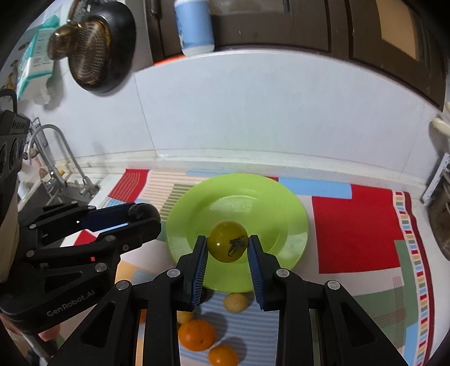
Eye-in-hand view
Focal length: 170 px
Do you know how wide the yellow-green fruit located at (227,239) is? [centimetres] Approximately 2.6 centimetres
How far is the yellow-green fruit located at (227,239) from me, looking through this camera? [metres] Approximately 0.106 metres
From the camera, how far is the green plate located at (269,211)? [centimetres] Approximately 27.8 centimetres
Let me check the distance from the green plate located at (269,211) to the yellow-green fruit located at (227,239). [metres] Approximately 0.186 metres
